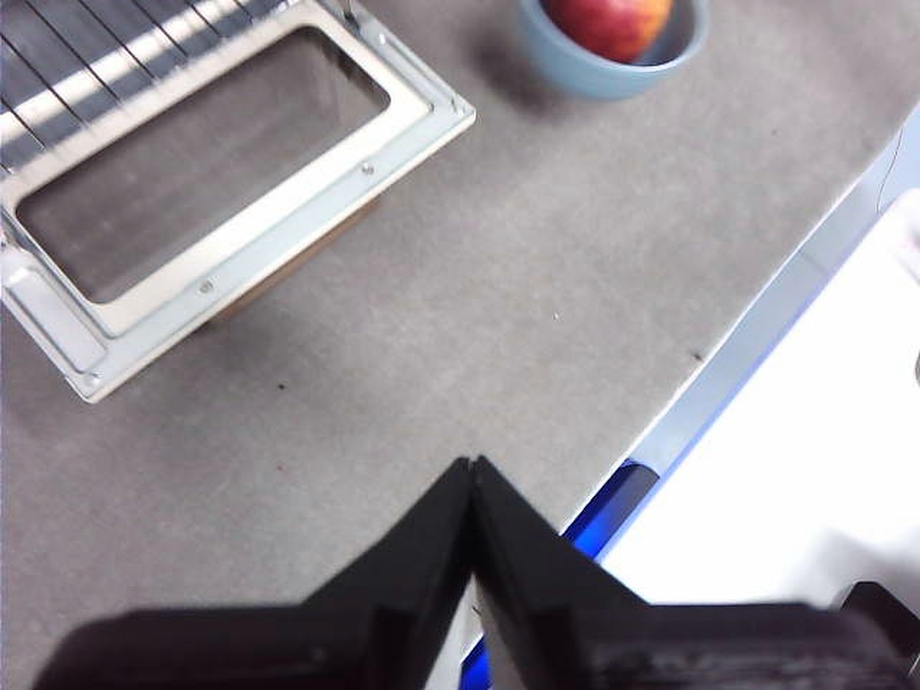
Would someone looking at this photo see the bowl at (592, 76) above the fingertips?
yes
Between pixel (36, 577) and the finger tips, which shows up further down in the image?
pixel (36, 577)
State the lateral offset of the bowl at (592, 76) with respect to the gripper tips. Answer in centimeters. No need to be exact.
right 8
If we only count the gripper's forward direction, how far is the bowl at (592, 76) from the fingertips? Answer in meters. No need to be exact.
0.35
